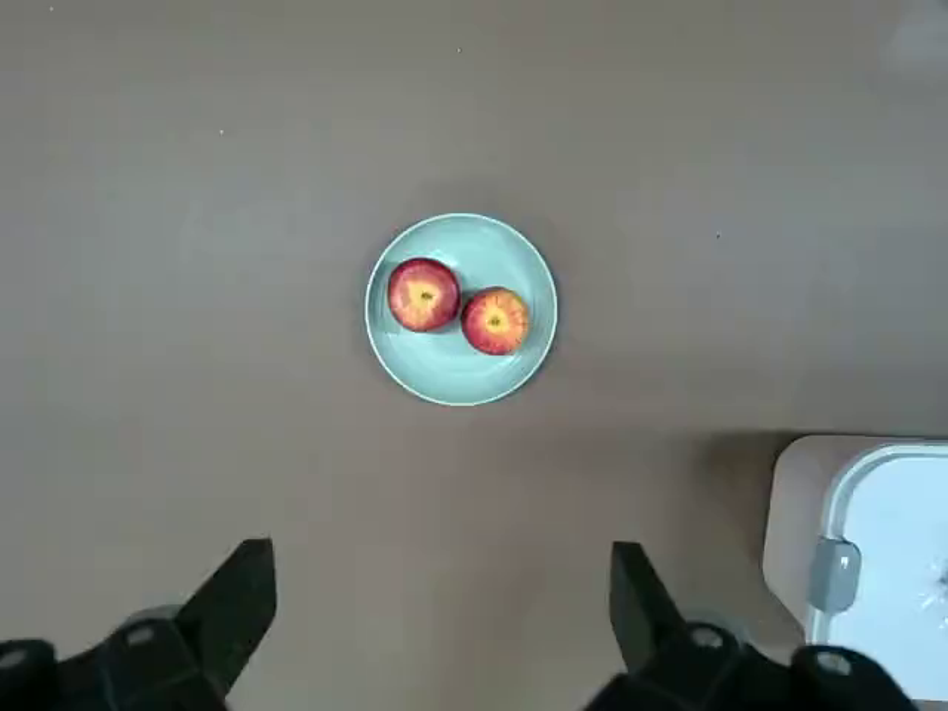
the red-yellow apple located at (422,285) distance along gripper axis (cm)	39.9
the red-yellow apple located at (422,285) in-plane gripper correction (cm; count left and down as positive)	4.9, -7.5
